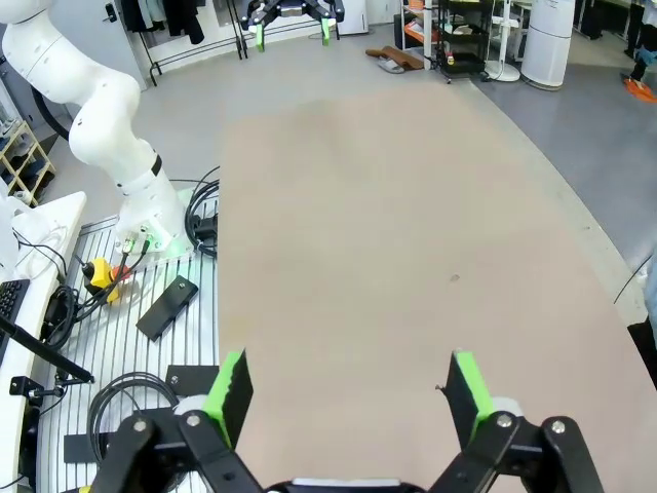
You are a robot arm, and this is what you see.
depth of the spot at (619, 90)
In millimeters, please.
~2503mm.
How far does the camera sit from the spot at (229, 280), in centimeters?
~56.6cm.
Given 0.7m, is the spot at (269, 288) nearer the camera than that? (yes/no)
Yes.
